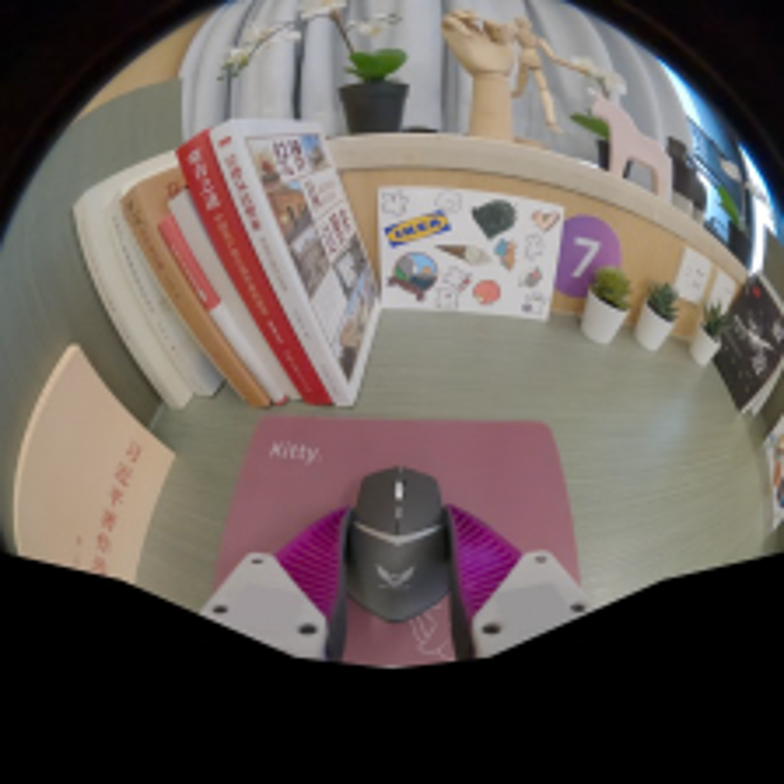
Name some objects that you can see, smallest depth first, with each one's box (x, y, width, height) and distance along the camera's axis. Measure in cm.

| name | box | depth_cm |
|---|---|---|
| book | [175, 130, 157, 276] | 12.5 |
| book | [168, 189, 133, 210] | 13.8 |
| book | [158, 214, 129, 192] | 14.2 |
| book | [210, 119, 172, 287] | 16.5 |
| pink mouse pad | [217, 416, 364, 252] | 23.0 |
| book | [108, 196, 116, 200] | 26.6 |
| purple round sticker | [556, 217, 67, 81] | 28.7 |
| small potted succulent | [581, 266, 49, 77] | 29.4 |
| book | [378, 186, 186, 136] | 31.7 |

